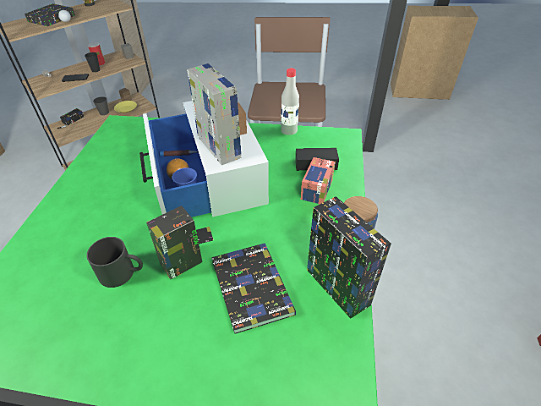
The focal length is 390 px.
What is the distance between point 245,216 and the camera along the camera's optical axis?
1.112 meters

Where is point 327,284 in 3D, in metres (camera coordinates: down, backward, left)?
(0.190, -0.912, -0.132)

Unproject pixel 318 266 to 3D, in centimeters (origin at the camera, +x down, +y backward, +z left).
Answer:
(14.7, -91.4, -11.0)

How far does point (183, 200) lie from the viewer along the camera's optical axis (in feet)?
3.454

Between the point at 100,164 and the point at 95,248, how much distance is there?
460 millimetres

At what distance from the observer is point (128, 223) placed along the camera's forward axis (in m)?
1.094

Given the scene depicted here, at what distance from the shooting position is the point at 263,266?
964 millimetres

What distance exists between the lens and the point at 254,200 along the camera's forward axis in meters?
1.122

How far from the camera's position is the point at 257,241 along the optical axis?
1.046 meters

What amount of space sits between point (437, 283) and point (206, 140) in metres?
1.415

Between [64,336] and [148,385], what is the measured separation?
0.783 ft

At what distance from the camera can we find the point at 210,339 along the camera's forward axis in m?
0.844

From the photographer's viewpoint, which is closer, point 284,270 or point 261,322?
point 261,322

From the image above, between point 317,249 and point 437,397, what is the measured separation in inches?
42.16

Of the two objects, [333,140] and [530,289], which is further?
[530,289]

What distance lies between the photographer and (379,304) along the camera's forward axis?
72.34 inches

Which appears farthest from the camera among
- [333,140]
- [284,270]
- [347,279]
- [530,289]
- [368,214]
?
[530,289]
